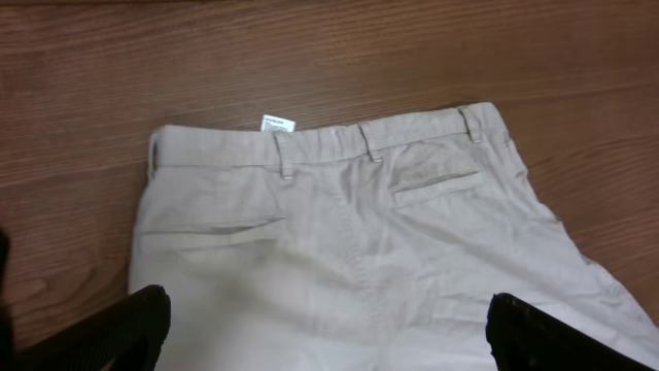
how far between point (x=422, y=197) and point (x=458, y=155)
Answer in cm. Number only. 8.4
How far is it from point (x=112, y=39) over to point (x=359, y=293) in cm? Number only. 37.1
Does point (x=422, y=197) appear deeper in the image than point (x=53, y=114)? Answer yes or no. Yes
